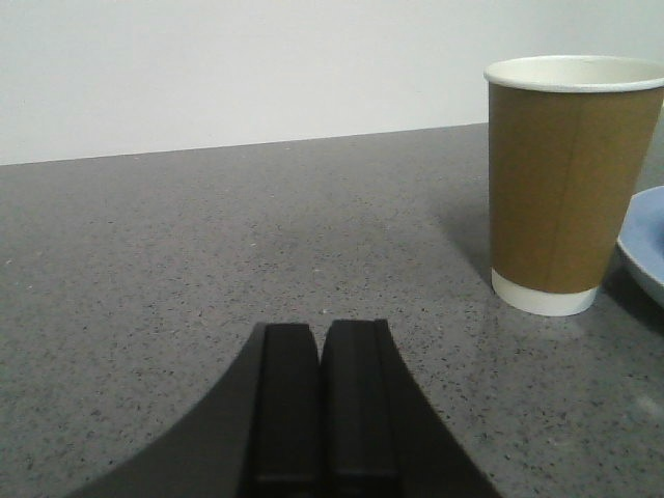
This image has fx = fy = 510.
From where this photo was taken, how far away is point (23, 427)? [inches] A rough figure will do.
Approximately 10 in.
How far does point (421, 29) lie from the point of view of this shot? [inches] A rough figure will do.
Approximately 24 in.
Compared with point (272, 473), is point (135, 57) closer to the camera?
No.
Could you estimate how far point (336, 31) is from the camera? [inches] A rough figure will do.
Approximately 24 in.
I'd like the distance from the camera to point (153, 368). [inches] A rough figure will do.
Approximately 11 in.
